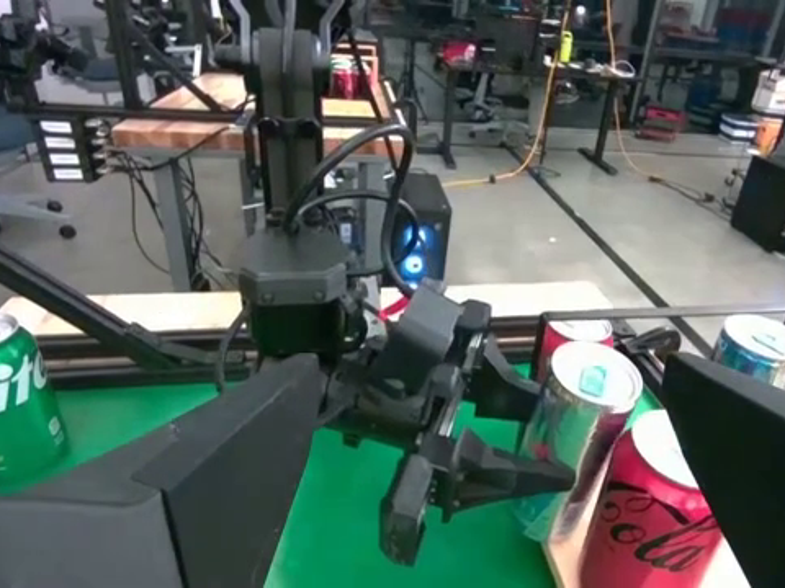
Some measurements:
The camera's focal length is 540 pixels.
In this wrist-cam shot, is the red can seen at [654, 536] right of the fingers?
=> yes
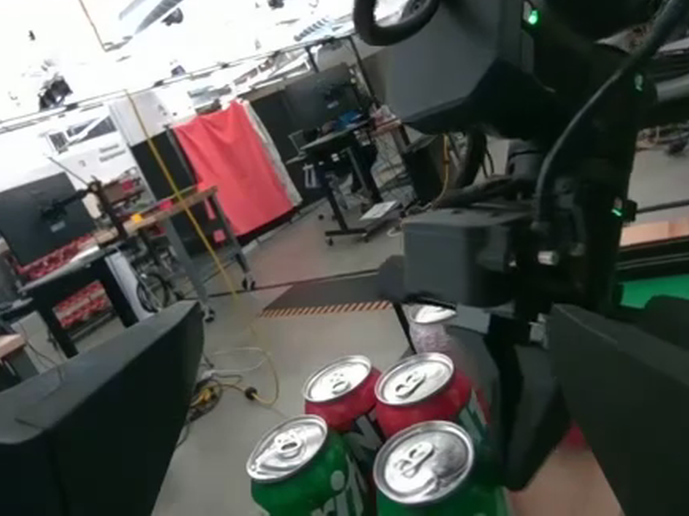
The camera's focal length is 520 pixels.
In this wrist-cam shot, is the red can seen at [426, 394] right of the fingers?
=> yes
